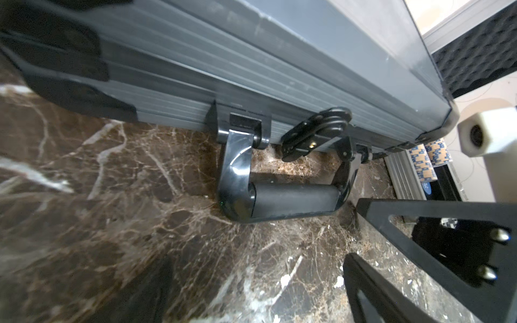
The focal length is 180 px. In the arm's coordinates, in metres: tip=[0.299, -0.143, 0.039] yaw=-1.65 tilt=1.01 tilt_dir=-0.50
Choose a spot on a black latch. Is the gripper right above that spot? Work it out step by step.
Black latch: pixel (313, 134)
Where the gripper would land: (231, 260)
Offset right in the picture ~ 0.034 m
Offset up in the picture ~ 0.075 m
Picture right, in the arm's axes = (cos(yaw), sin(yaw)) = (cos(-1.65), sin(-1.65)) = (-0.079, -0.997)
Picture up, in the arm's axes = (-sin(yaw), cos(yaw)) = (0.997, -0.079)
Move = offset right * picture right + offset up * picture up = 0.034 * (-0.079, -0.997) + 0.075 * (0.997, -0.079) = (0.072, -0.040) m
Target = tip + move = (0.299, -0.143) + (0.072, -0.040) = (0.371, -0.183) m
Length of the move = sqrt(0.072**2 + (-0.040)**2) = 0.082 m
Lined up (within 0.02 m)? 0.082 >= 0.02, so no
